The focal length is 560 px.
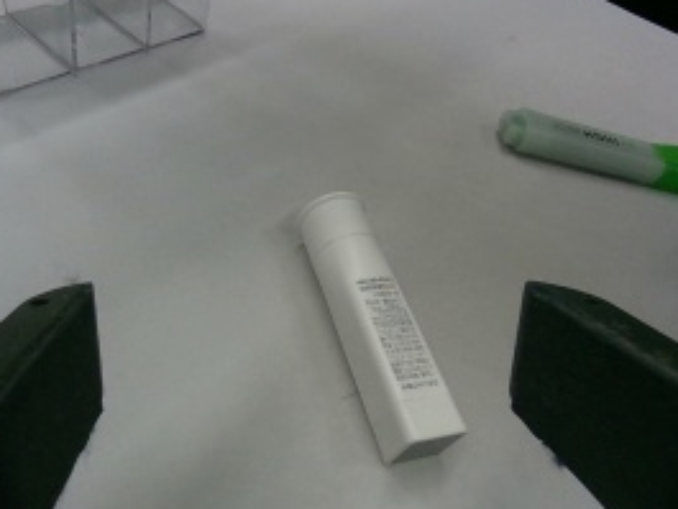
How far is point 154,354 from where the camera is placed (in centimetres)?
16.3

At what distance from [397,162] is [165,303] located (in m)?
0.136

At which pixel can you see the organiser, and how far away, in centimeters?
[60,19], 21.8 centimeters

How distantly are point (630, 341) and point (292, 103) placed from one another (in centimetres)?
22.1

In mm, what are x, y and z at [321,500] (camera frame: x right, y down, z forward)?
(-5, 67, 150)

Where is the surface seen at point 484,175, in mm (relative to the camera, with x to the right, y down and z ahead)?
(69, -38, 280)

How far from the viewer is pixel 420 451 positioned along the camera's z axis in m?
0.160

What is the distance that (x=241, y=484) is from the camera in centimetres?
14.5

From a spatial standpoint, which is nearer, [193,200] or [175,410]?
[175,410]

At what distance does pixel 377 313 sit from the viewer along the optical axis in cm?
17.1

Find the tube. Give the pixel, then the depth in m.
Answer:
(379, 328), 0.168 m

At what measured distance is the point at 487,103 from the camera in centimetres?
33.0

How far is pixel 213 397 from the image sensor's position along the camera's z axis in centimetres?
16.0

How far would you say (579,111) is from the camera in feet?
1.161

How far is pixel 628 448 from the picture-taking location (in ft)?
0.263

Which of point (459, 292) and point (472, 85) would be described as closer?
point (459, 292)

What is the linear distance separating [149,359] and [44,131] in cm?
11.4

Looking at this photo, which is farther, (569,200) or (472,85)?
(472,85)

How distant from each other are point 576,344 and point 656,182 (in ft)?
0.848

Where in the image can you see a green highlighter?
(620, 154)
